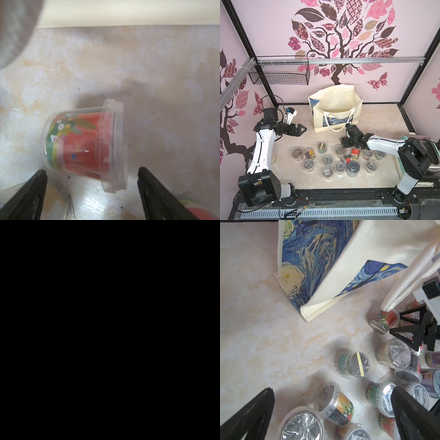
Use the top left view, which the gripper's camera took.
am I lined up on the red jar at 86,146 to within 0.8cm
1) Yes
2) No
2
